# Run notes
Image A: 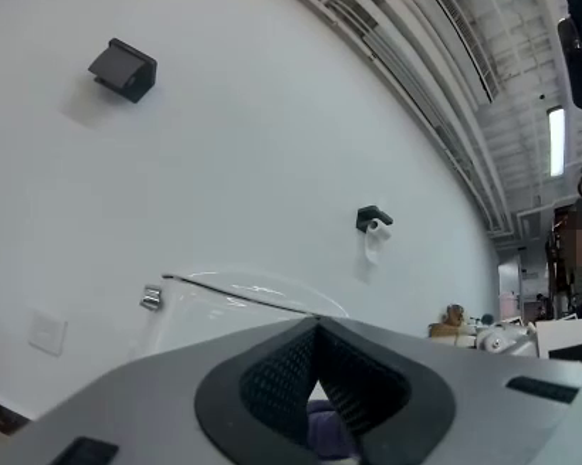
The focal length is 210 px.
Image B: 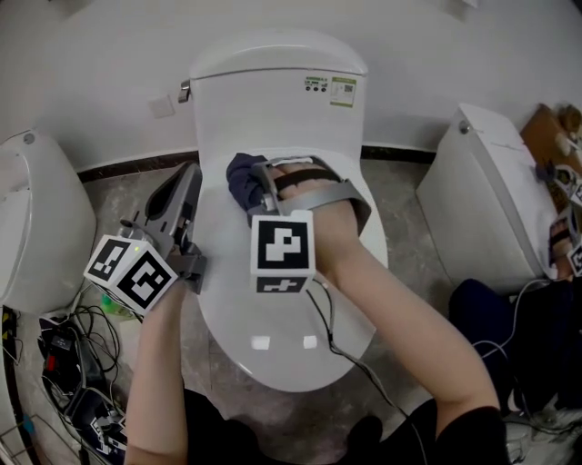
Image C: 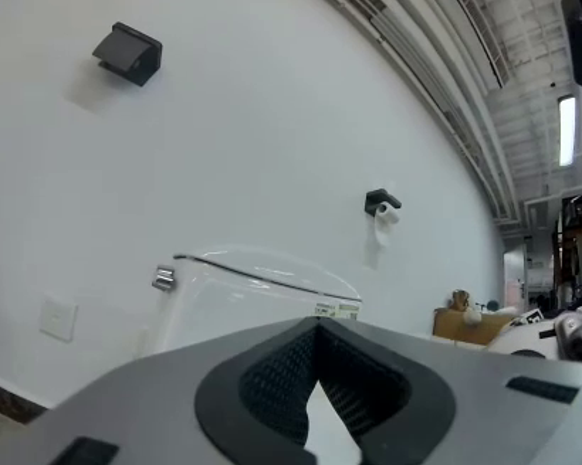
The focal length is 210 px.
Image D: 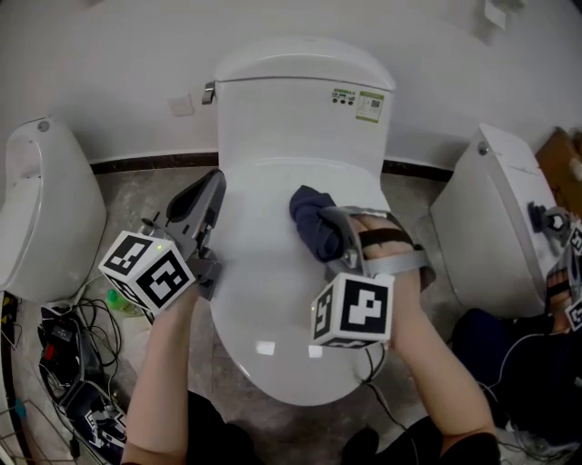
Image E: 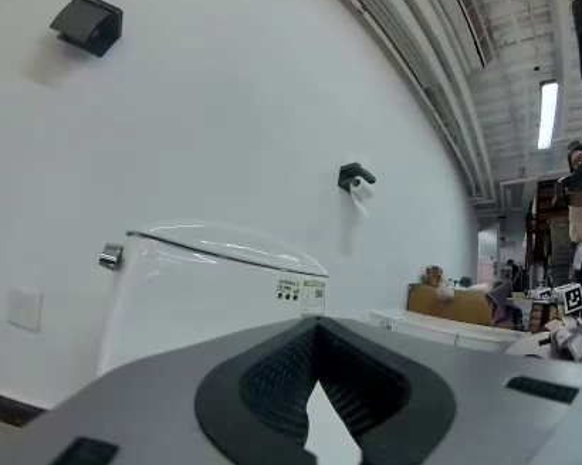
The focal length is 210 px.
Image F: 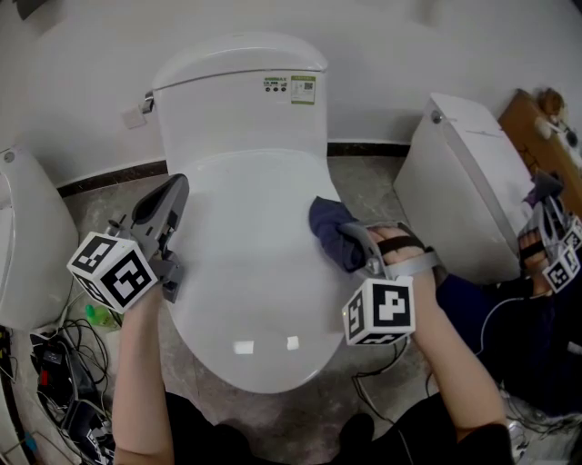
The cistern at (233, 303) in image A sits 0.314 m from the camera.
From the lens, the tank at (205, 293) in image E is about 0.285 m away.
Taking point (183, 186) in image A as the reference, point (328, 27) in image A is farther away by 0.659 m.
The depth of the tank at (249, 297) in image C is 0.310 m.
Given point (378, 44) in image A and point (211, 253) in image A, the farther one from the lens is point (378, 44) in image A.
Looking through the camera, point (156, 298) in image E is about 0.241 m away.
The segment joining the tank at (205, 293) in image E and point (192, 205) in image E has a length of 0.353 m.
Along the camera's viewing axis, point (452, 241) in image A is 1.662 m out.
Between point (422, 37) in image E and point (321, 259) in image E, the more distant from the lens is point (422, 37) in image E.
